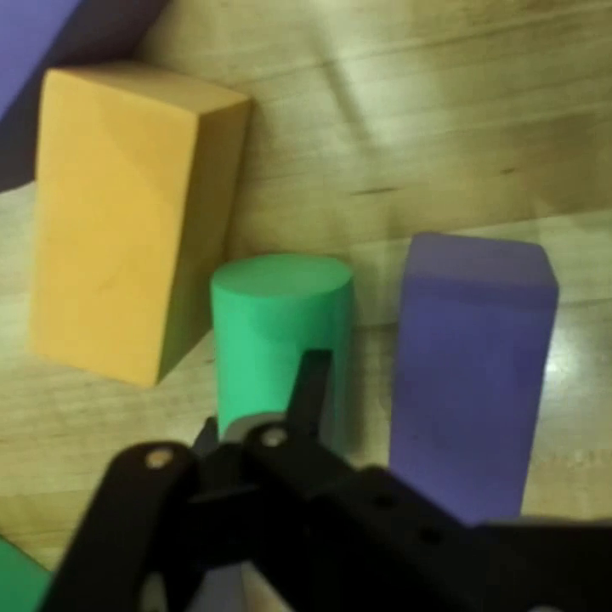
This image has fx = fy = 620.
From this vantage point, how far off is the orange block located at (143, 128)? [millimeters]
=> 142 millimeters.
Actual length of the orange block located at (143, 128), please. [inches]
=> 3.2 inches.
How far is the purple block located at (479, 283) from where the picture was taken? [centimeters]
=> 14.2 centimeters.
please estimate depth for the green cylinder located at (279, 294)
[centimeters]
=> 15.4 centimeters.
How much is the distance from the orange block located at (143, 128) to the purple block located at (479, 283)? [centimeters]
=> 8.4 centimeters.
